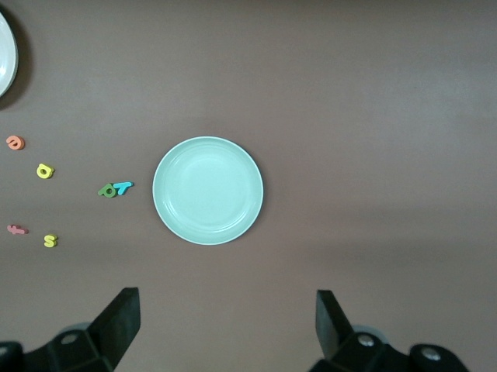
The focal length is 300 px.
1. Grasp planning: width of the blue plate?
Roughly 0.198 m
